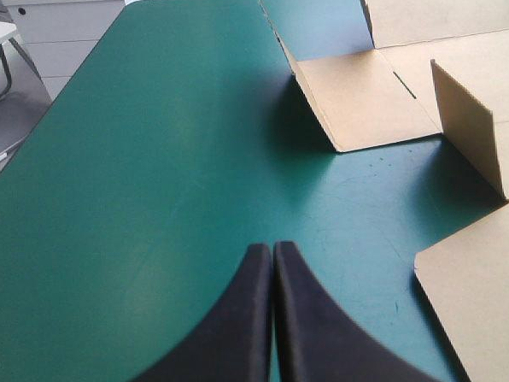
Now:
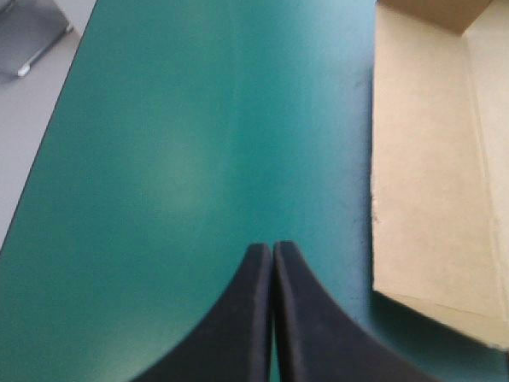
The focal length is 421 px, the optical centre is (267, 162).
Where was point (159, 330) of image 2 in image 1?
[103, 321]
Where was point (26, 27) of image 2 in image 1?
[12, 117]
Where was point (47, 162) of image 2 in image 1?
[12, 168]
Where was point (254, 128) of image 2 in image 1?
[227, 146]
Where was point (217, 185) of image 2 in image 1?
[185, 191]
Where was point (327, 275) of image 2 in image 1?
hidden
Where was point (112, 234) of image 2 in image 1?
[67, 231]
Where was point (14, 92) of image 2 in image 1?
out of view
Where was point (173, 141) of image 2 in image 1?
[146, 154]
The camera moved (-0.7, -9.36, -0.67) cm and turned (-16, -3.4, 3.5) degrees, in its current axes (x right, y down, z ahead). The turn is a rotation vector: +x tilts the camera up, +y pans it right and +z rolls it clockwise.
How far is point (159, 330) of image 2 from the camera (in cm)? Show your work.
Match in image 1: (103, 321)
Lens distortion: small
Without the rotation = (103, 321) rotated by (16, 3.4, -3.5) degrees = (146, 203)
Disparity in y = 203 − 330 = -127 px
Pixels from centre = 203 − 162 = 41 px
Depth = (focal length × move down − pixels from centre × move ahead) ÷ disparity = (421 × (-9.36) − 41 × (-0.67)) ÷ (-127) = (-3940.56 − (-27.47)) ÷ (-127) = -3913.09 ÷ (-127) = 30.8 cm
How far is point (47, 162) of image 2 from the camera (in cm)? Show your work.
Match in image 1: (12, 168)
Lens distortion: small
Without the rotation = (12, 168) rotated by (16, 3.4, -3.5) degrees = (35, 65)
Disparity in y = 65 − 162 = -97 px
Pixels from centre = 65 − 162 = -97 px
Depth = (focal length × move down − pixels from centre × move ahead) ÷ disparity = (421 × (-9.36) − (-97) × (-0.67)) ÷ (-97) = (-3940.56 − 64.99) ÷ (-97) = -4005.55 ÷ (-97) = 41.3 cm
